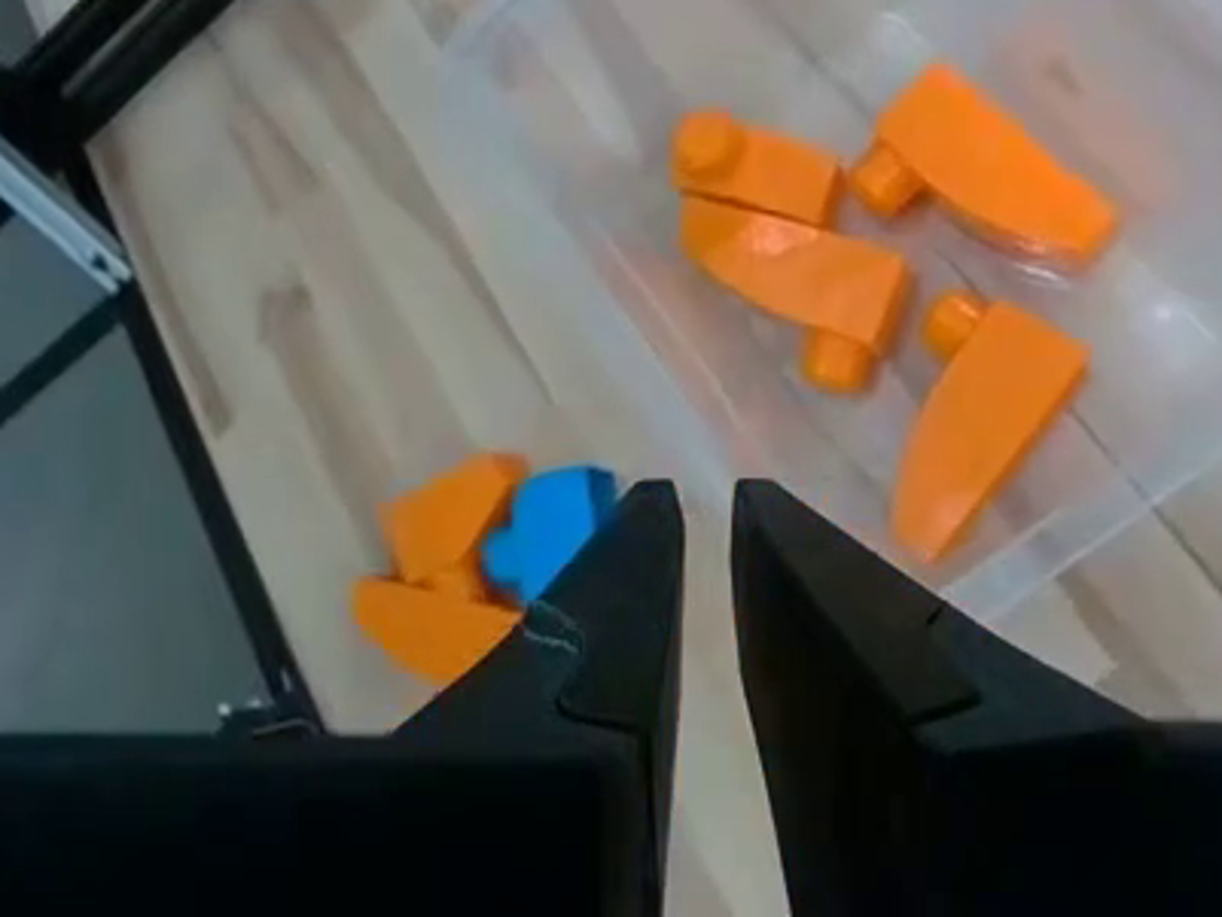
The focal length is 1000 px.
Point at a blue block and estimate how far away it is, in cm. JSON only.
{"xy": [562, 501], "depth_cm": 42.0}
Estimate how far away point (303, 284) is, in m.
0.539
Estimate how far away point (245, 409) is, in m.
0.538
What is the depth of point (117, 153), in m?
0.621
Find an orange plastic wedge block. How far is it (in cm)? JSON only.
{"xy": [1016, 367], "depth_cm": 35.8}
